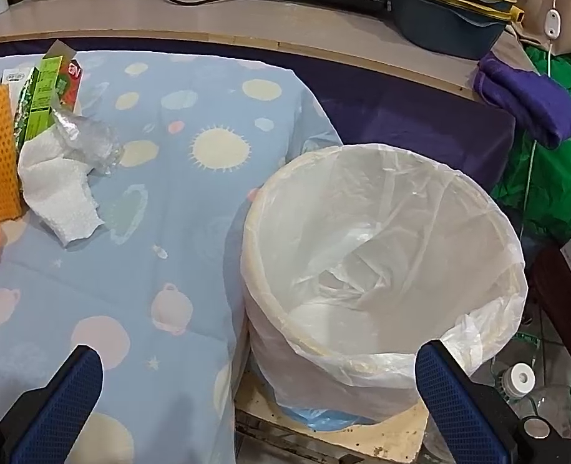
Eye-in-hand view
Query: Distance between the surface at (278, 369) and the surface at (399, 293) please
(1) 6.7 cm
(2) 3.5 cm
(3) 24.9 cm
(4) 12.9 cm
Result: (3)
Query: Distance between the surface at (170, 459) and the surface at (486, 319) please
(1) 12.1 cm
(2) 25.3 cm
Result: (2)
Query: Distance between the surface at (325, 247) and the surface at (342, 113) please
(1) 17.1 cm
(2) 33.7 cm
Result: (2)
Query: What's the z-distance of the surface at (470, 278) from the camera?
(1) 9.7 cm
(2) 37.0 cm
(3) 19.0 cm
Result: (2)
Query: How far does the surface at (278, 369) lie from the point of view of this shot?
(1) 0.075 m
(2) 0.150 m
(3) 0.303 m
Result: (3)
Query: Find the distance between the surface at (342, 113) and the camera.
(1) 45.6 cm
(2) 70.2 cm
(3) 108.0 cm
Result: (2)
